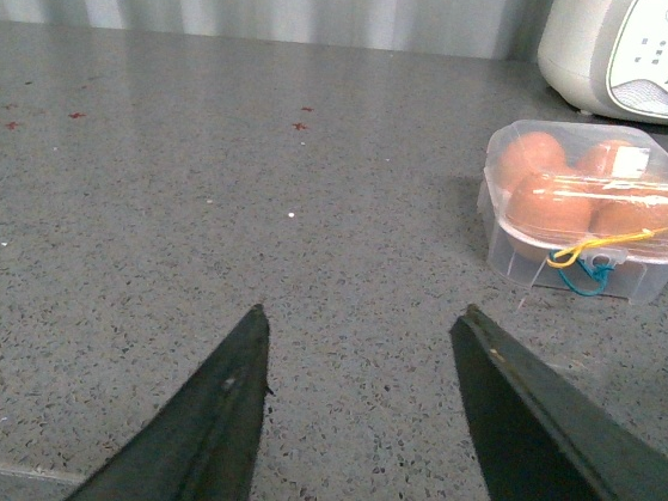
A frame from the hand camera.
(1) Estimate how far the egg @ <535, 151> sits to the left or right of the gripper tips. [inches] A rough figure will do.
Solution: right by 5in
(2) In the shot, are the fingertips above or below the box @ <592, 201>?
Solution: below
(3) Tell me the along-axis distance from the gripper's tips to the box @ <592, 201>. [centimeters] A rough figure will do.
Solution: 15cm
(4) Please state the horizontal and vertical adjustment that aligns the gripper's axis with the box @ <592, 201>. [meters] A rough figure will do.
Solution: right by 0.14m; down by 0.05m
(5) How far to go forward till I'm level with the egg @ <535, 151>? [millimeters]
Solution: 190mm
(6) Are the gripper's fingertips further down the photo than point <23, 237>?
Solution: yes
